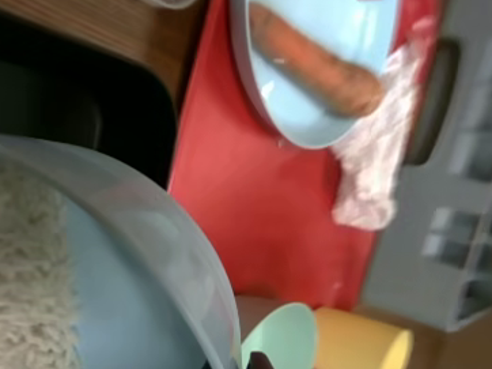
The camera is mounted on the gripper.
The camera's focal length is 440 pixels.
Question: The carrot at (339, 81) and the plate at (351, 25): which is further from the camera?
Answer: The plate

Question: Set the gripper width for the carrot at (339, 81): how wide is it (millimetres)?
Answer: 25 millimetres

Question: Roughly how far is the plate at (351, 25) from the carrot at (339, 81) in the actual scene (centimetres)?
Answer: 7.3 centimetres

